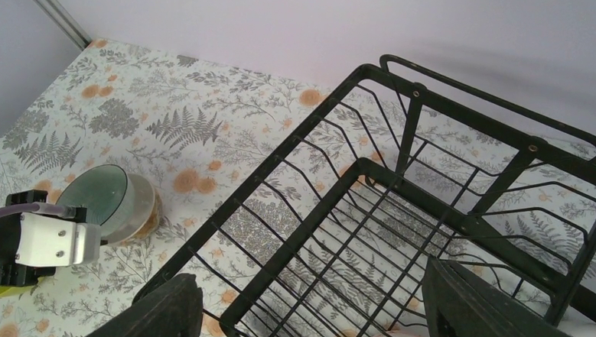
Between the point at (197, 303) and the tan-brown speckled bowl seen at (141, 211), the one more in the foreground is the point at (197, 303).
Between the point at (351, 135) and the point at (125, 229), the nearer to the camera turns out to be the point at (125, 229).
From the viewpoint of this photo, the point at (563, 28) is 35 centimetres away.
